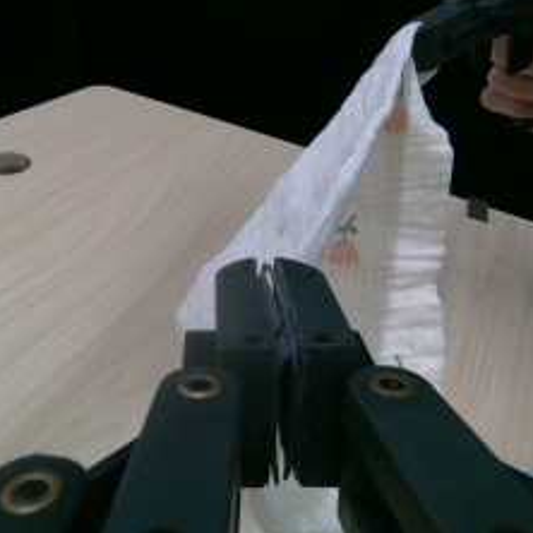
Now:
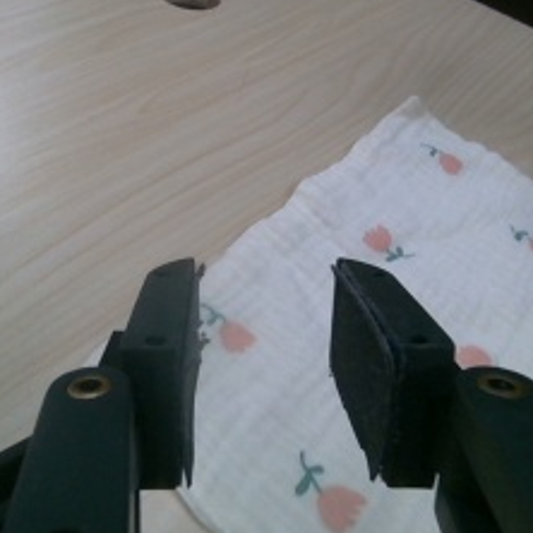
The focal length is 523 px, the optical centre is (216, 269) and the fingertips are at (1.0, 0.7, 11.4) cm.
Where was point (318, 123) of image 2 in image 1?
[106, 247]
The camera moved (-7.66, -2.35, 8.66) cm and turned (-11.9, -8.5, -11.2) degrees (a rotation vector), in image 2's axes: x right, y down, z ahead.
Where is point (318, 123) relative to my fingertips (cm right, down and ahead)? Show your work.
Same point in image 1: (106, 247)
Lens distortion: small
Without the rotation = (106, 247) rotated by (11.9, 8.5, 11.2) degrees = (200, 124)
Shift in x = 200 - 318 = -118 px
Pixels from centre = 200 - 216 = -16 px
Depth = (focal length * move right - pixels from centre * move ahead) / shift = (523 * (-7.66) - (-16) * 8.66) / (-118) = (-4006.18 - (-138.56)) / (-118) = -3867.62 / (-118) = 32.8 cm
Right of the camera = (x - centre x) * depth / focal length = (318 - 216) * 32.8 / 523 = 6.4 cm
Down from the camera = (y - centre y) * depth / focal length = (123 - 269) * 32.8 / 523 = -9.2 cm
From the fingertips = (right, down, depth) - fingertips = (6.4, -9.2, 32.8) - (1.0, 0.7, 11.4) = (5.4, -9.9, 21.4) cm
Between the fingers? no
